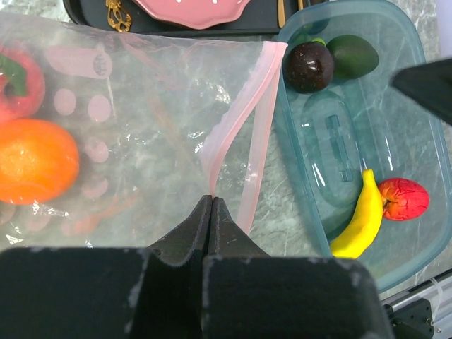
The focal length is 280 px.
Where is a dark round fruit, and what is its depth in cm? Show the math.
Pixel: (308, 70)
Endpoints: (308, 42), (308, 92)
Apparent size = 92 - 42 = 50 px
Real size ≈ 6.1 cm
Depth = focal length × real size / apparent size = 280 × 6.1 / 50 = 34.2 cm
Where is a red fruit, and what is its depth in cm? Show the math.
Pixel: (405, 198)
Endpoints: (384, 202), (428, 194)
Apparent size = √((428 - 384)² + (202 - 194)²) = 45 px
Real size ≈ 6.4 cm
Depth = focal length × real size / apparent size = 280 × 6.4 / 45 = 39.8 cm
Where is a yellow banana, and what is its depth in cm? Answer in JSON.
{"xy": [360, 233], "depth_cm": 37.5}
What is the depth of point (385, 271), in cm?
45.7
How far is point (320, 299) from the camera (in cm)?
3.0
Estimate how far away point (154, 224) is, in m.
0.323
